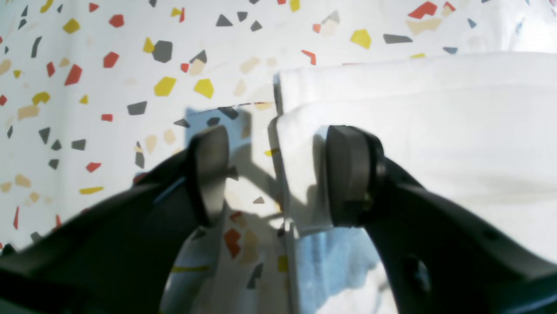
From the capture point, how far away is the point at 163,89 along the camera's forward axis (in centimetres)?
14.1

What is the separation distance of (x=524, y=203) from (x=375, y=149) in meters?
0.114

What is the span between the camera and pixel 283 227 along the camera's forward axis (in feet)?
0.435

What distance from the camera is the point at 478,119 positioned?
0.131 metres

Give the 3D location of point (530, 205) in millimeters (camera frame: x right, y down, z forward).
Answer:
(133, 25, 125)

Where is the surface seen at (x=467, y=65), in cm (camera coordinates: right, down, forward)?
(10.5, -5.4, 13.4)

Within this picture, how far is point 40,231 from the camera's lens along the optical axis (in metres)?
0.134

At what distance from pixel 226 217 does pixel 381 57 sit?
0.128m

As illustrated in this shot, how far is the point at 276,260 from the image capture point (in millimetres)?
131

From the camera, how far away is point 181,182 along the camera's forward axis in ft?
0.253

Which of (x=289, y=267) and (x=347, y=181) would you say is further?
(x=289, y=267)

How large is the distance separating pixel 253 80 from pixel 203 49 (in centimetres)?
3.7

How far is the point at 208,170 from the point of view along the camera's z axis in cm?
8.8

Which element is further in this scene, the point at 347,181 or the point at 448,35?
the point at 448,35

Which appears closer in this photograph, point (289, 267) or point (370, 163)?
point (370, 163)

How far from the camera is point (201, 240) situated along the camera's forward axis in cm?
13.3

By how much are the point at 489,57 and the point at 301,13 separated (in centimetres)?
11.1

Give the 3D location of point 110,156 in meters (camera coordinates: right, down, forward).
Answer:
(-0.101, -0.002, 0.138)

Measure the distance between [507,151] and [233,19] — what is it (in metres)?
0.172

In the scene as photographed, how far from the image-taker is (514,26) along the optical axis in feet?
0.437
